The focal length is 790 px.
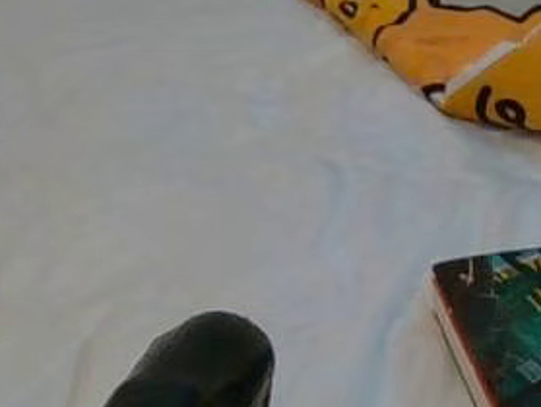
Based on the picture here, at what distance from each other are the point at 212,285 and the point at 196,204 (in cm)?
6.5

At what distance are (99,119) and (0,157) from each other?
59 mm

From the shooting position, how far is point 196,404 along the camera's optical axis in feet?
0.249

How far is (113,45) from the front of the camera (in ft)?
1.874

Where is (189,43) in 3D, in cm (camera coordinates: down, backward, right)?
(-10.5, -55.0, -5.2)

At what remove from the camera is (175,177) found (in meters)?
0.415

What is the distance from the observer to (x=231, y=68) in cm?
50.7

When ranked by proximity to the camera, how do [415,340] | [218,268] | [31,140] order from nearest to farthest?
[415,340] < [218,268] < [31,140]

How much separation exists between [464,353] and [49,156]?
0.941 ft

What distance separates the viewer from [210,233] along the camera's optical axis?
1.208 ft

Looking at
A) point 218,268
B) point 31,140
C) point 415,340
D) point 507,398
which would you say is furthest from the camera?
point 31,140

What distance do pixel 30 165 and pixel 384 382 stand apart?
0.263m

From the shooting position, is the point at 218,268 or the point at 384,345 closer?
the point at 384,345

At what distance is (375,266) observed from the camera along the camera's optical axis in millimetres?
324

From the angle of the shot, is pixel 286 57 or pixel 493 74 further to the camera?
pixel 286 57

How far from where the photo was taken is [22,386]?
30.9 centimetres

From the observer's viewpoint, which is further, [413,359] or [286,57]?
[286,57]

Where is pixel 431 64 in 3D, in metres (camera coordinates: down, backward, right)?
(-0.074, -0.423, 0.087)

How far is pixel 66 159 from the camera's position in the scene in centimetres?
45.3

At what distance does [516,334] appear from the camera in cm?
25.4

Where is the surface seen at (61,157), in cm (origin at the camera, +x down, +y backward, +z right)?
(-2.4, -45.6, -11.3)

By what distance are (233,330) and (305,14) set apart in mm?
475

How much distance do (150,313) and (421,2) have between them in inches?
10.92
